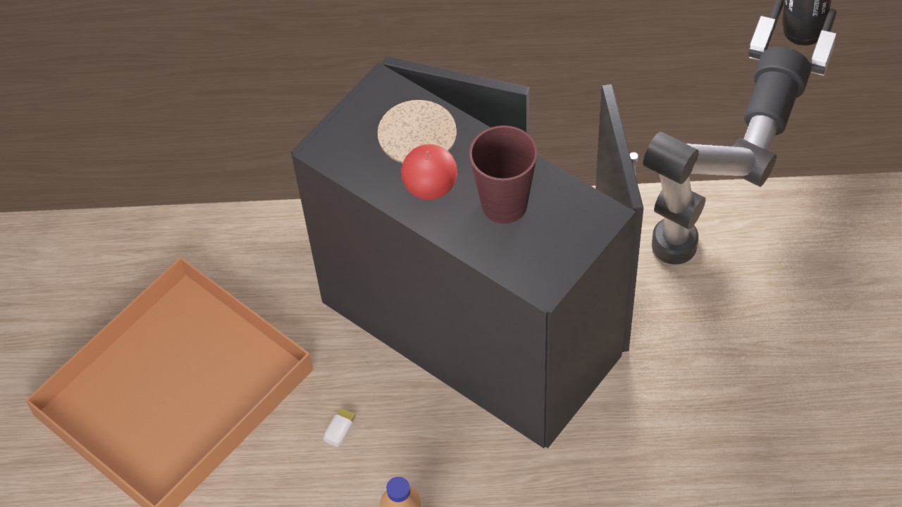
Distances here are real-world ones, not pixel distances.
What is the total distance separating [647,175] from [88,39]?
54.75 inches

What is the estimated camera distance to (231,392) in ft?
7.725

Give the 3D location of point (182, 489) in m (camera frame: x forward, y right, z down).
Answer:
(2.247, -0.367, 0.323)

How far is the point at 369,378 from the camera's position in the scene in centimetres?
236.1

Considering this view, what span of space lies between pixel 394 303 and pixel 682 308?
441 mm

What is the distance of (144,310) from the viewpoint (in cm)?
242.7

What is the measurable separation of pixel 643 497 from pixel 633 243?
1.212ft

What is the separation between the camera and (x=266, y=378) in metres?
2.365

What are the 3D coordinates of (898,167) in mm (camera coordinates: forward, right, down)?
(3664, 1001, -193)

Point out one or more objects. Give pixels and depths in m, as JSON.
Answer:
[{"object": "jar", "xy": [804, 20], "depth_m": 2.454}, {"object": "coaster", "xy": [415, 128], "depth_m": 2.131}]

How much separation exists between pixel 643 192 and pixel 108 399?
0.858m

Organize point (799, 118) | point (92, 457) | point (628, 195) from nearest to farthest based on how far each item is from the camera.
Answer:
1. point (628, 195)
2. point (92, 457)
3. point (799, 118)

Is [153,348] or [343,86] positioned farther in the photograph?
[343,86]

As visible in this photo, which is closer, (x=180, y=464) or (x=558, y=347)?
(x=558, y=347)

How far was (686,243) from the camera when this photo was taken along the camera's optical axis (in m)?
2.422

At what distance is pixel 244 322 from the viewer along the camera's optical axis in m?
2.417

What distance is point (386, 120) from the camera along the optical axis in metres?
2.139

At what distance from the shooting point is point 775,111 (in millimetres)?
2345
